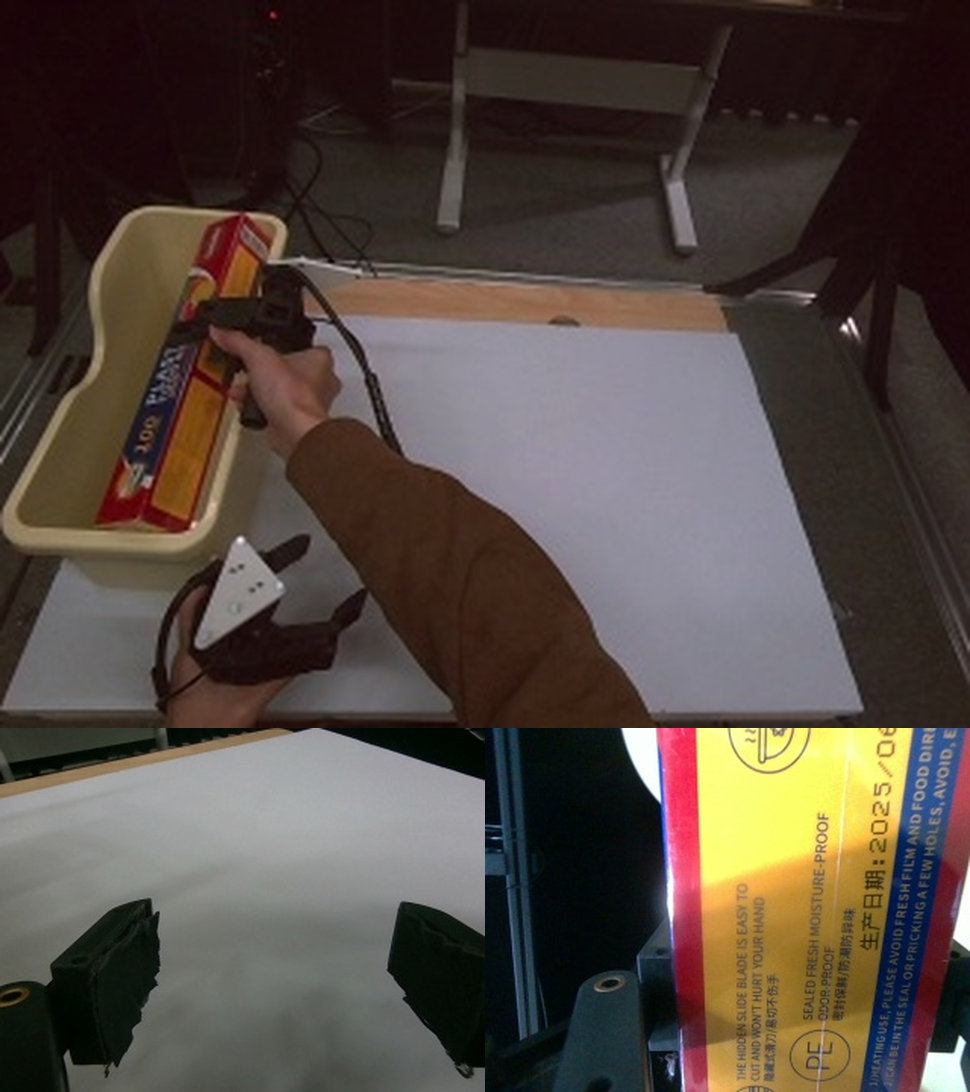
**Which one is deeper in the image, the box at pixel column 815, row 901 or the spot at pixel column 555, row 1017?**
spot at pixel column 555, row 1017

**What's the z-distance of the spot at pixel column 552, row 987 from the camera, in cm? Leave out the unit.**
82.9

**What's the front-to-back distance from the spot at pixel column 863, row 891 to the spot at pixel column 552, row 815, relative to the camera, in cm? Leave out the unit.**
69.0

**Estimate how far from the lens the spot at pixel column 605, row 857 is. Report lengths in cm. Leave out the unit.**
86.2

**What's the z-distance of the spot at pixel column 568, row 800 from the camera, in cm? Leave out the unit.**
77.0

